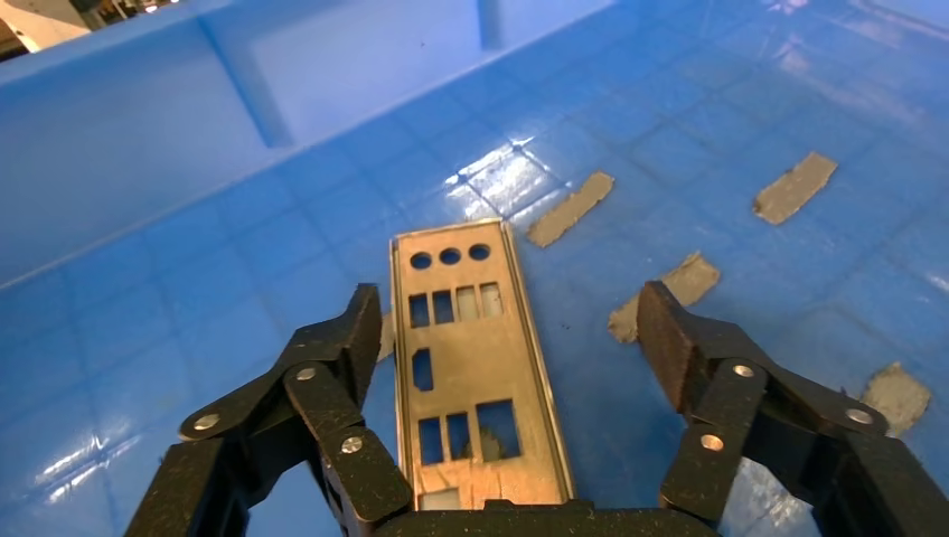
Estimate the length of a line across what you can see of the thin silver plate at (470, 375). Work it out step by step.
True size ≈ 4.7 cm
Opposite edges: (395, 383), (542, 358)
Apparent size = √((542 - 395)² + (383 - 358)²) = 149 px
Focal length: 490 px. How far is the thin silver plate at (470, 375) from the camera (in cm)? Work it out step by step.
Distance from the camera = focal length · true size / apparent size = 490 · 4.7 / 149 = 15.5 cm
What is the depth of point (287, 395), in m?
0.11
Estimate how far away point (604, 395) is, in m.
0.15
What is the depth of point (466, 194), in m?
0.20
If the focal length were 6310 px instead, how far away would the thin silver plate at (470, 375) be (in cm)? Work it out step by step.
Distance from the camera = focal length · true size / apparent size = 6310 · 4.7 / 149 = 199.0 cm
